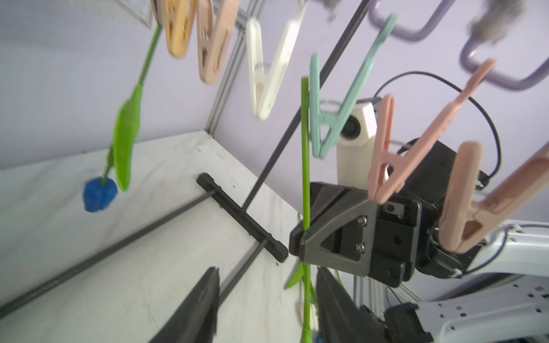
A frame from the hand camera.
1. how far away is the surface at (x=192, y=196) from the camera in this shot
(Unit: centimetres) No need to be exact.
About 50 centimetres.
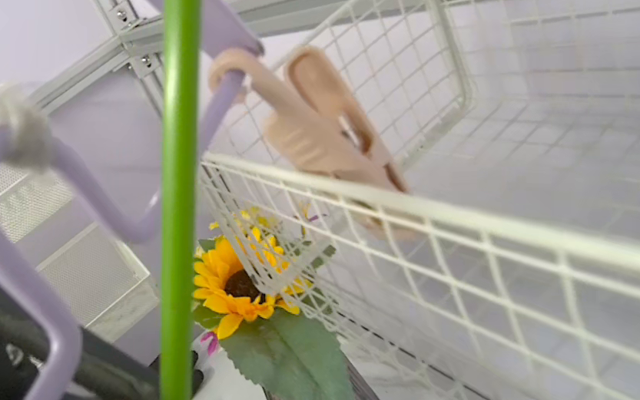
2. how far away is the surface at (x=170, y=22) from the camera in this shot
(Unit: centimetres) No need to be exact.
About 6 centimetres.
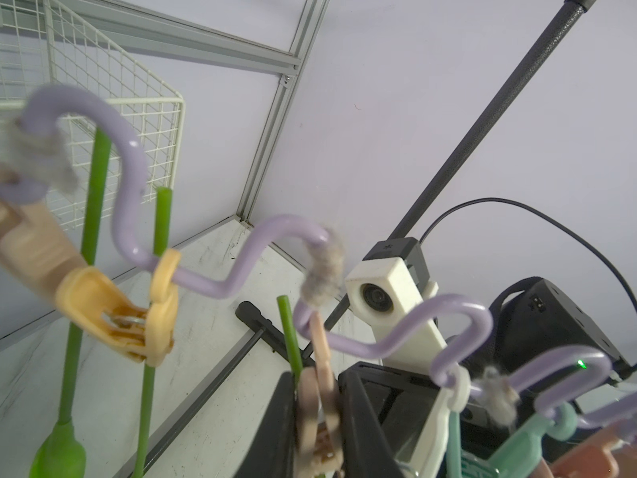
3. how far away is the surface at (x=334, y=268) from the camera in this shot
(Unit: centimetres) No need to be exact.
About 7 centimetres.
